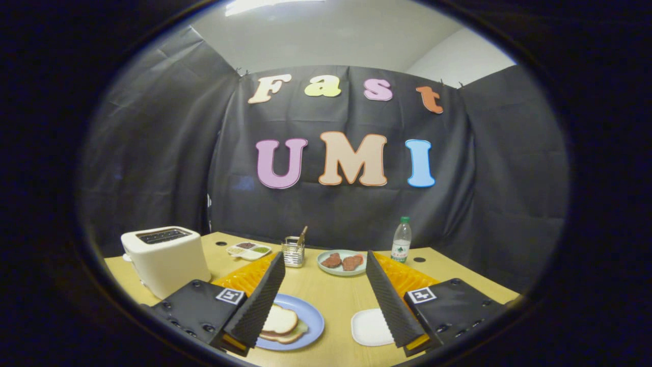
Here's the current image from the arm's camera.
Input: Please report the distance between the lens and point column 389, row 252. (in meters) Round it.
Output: 0.70
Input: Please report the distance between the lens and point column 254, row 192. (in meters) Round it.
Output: 0.89
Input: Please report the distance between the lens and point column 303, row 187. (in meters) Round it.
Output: 0.88
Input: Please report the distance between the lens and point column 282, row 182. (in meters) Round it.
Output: 0.89
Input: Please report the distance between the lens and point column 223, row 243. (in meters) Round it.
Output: 0.63
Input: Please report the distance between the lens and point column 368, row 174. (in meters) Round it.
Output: 0.87
